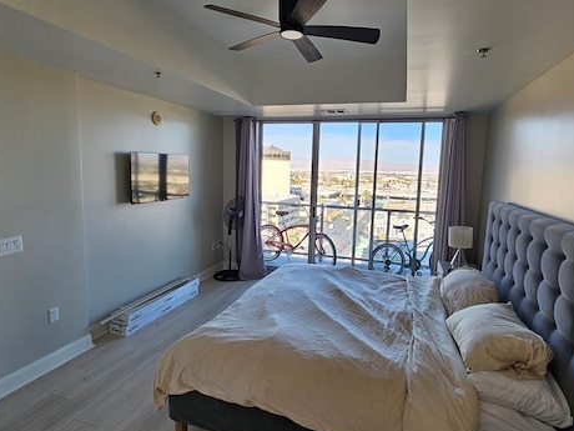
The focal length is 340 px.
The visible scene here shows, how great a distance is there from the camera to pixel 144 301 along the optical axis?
3.75 metres

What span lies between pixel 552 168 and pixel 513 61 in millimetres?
714

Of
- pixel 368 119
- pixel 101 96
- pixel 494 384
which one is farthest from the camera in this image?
pixel 368 119

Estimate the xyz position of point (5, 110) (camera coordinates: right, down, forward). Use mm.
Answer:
(-1951, -734, 2338)

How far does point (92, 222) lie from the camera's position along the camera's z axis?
10.6ft

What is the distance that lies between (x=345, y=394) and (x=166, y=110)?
3.55 metres

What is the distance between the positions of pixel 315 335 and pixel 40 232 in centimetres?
225

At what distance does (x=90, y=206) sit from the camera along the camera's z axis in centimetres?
319

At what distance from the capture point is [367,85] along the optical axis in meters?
3.63

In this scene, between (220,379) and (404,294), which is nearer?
(220,379)

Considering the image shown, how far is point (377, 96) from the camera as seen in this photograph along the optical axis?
11.9 feet

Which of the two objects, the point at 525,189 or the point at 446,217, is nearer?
the point at 525,189

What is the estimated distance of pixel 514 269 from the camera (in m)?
2.33

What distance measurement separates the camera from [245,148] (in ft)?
16.3

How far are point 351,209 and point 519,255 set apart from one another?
9.80 ft

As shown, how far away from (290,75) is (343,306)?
270 cm

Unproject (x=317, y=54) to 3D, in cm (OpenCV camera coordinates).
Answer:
(24, -125, 254)

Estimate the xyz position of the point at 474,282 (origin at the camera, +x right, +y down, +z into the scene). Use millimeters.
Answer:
(1403, 495, 2502)

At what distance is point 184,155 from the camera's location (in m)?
4.28

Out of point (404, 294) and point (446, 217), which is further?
point (446, 217)

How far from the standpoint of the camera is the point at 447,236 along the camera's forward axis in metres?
4.25

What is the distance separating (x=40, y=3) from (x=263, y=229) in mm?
4272

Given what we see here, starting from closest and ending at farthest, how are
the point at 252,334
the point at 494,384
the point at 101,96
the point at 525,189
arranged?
the point at 494,384 < the point at 252,334 < the point at 525,189 < the point at 101,96
